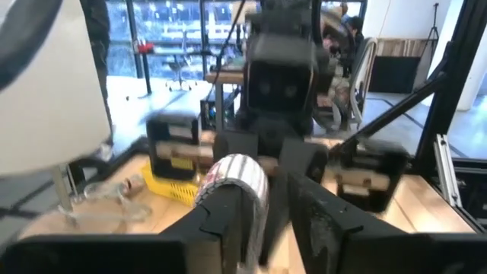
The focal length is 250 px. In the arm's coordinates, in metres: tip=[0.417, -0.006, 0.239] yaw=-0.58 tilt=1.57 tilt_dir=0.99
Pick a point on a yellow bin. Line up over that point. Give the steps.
Yellow bin: pixel (179, 190)
Spot straight below the gripper: (265, 241)
Error right in the image ≈ -0.132 m
Error up in the image ≈ 0.311 m
Image right, in the arm's axes = (cos(yaw), sin(yaw)) = (cos(-0.58), sin(-0.58)) = (0.836, -0.548)
Image up, in the arm's axes = (-sin(yaw), cos(yaw)) = (0.548, 0.836)
Move = error right · image right + error up · image up = -0.132 · (0.836, -0.548) + 0.311 · (0.548, 0.836) = (0.060, 0.332) m
Goal = tip + move = (0.417, -0.006) + (0.060, 0.332) = (0.477, 0.326) m
Distance to move = √(0.060² + 0.332²) = 0.337 m
Lined up before moving (within 0.02 m)? 0.337 ≥ 0.02, so no
